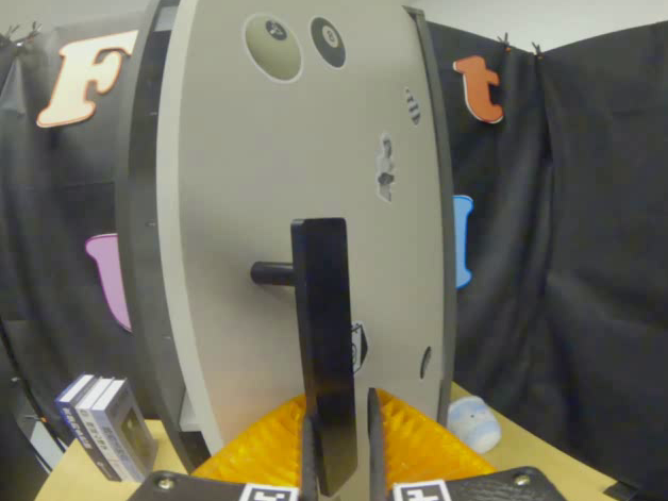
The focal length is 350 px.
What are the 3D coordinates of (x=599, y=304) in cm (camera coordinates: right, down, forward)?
(86.2, 19.9, 88.4)

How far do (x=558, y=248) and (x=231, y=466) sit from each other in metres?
1.262

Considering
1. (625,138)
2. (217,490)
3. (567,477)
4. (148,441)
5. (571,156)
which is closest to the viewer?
(217,490)

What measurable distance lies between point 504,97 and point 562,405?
1.297m

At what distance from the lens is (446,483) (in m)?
0.069

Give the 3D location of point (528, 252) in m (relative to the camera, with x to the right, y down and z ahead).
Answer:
(0.661, 0.005, 1.061)

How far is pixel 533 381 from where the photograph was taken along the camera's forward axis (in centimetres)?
110.5

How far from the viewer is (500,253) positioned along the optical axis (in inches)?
40.32

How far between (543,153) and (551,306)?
2.066 feet

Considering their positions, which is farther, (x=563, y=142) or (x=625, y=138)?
(x=563, y=142)

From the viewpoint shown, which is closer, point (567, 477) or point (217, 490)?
point (217, 490)

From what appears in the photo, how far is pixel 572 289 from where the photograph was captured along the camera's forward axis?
0.983m

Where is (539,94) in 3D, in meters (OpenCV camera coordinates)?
(0.762, -0.682, 1.017)

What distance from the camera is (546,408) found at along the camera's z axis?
1.027 m

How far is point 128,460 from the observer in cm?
45.5

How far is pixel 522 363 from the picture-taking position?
1.114m

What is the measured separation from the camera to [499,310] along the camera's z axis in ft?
3.412

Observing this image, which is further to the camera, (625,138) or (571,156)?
(571,156)

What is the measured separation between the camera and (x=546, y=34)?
908 millimetres

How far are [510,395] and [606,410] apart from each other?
415 mm

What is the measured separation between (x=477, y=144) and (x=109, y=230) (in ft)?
3.445

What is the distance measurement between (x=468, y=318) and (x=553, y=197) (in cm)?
59.2

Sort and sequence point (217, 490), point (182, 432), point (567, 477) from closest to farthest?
point (217, 490) < point (182, 432) < point (567, 477)
